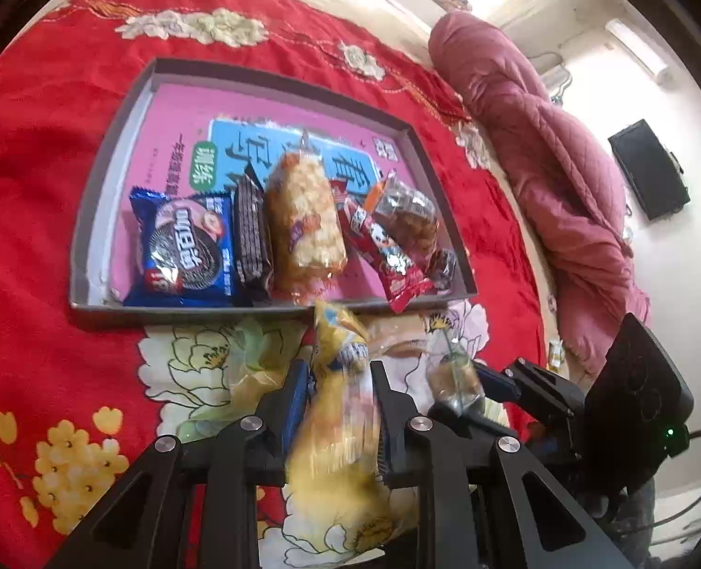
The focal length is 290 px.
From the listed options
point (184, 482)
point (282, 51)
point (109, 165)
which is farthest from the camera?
point (282, 51)

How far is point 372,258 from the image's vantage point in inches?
7.61

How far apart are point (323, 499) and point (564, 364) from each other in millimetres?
569

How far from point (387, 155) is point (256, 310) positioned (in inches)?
9.98

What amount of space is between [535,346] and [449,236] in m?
0.241

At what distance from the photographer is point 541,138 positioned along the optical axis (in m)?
0.533

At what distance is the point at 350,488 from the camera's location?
0.495ft

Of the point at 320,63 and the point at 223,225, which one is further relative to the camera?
the point at 320,63

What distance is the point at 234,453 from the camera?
6.2cm

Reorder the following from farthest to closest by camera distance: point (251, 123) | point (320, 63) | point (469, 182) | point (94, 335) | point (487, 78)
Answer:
point (487, 78)
point (469, 182)
point (320, 63)
point (251, 123)
point (94, 335)

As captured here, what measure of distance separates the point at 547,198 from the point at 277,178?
63.9 cm

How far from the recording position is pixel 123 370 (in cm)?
10.5

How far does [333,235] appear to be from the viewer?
0.155 m

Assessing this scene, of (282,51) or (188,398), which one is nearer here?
(188,398)

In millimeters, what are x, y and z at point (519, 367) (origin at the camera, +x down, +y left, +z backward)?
(59, -124, -179)

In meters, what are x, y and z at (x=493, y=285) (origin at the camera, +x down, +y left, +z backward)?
(0.000, -0.188, -0.346)

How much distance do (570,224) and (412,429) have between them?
640 mm

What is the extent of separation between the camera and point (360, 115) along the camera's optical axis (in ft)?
0.943

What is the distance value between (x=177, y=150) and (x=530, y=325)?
1.563 ft

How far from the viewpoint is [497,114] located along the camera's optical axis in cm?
60.3

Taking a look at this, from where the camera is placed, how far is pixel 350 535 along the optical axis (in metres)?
0.136

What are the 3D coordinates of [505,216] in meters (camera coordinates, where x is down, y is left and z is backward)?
(-0.127, -0.284, -0.464)
